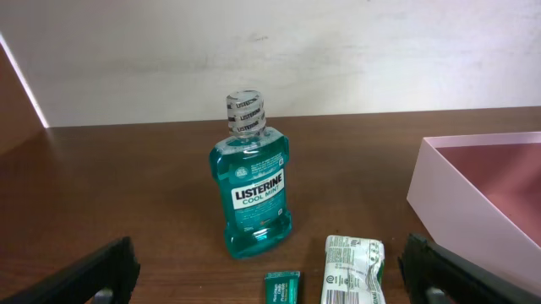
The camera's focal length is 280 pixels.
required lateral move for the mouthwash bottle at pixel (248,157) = Left
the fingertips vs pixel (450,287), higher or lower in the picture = Higher
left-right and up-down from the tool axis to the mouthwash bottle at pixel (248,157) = Left 19 mm / down 36 mm
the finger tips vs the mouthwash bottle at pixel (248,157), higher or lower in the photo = Lower
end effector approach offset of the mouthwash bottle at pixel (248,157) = 141 mm
